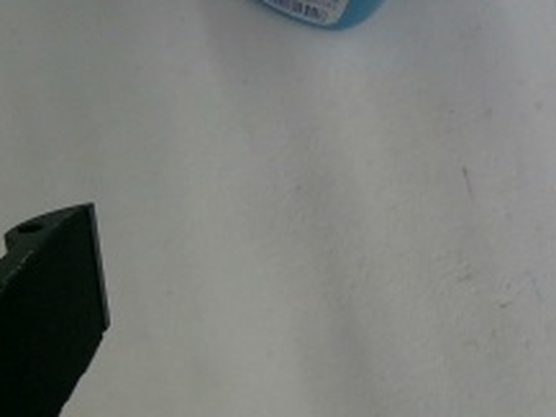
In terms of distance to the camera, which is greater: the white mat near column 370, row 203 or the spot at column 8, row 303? The white mat near column 370, row 203 is further.
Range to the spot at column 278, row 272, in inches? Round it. Roughly 9 in from the viewpoint.
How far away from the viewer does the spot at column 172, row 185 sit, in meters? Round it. Its depth is about 0.23 m.
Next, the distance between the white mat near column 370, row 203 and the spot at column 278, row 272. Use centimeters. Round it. roughly 5 cm
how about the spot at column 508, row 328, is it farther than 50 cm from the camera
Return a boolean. false
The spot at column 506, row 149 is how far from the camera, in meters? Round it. It's roughly 0.23 m from the lens.
